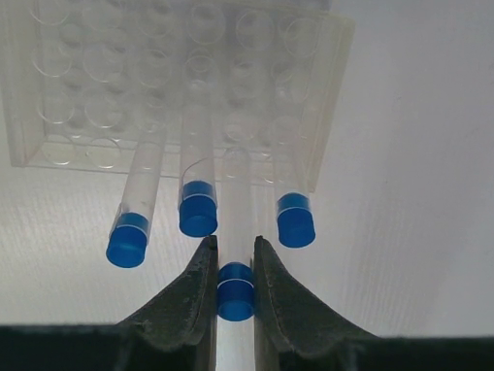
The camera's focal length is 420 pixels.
Prompt: I'm curious how wide the blue lid at (x=128, y=237) is. Use millimeters. Format: JSON
Response: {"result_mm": 12}

Prompt: Can you estimate how long the blue lid at (x=128, y=237) is? Use millimeters. Format: JSON
Response: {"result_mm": 19}

